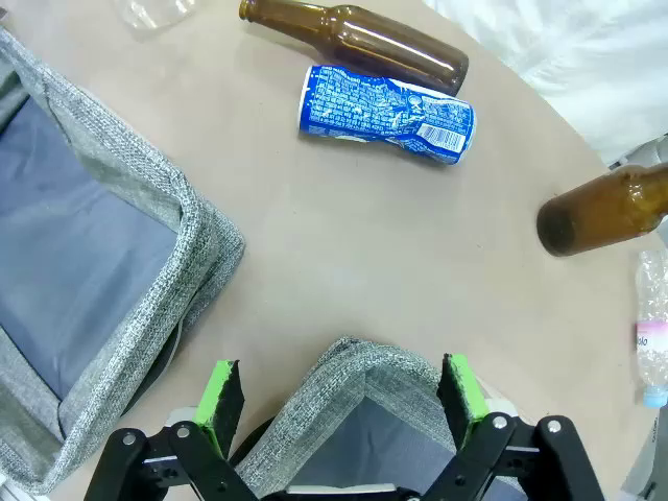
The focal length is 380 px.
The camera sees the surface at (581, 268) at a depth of thirty-one centimetres.
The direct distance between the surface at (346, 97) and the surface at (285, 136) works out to six centimetres.
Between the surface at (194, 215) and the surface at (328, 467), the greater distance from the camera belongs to the surface at (328, 467).
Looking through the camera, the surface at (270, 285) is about twenty-six centimetres away.
